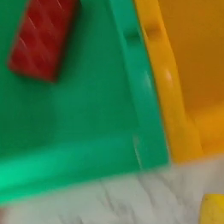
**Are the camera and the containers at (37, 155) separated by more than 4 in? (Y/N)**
Y

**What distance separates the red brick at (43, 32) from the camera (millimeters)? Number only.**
215

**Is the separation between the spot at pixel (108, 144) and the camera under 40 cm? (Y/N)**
Y

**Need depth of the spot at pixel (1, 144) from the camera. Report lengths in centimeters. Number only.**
22.5

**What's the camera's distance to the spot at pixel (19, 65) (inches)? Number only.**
8.4

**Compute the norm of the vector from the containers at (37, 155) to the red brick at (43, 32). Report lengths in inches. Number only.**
3.3

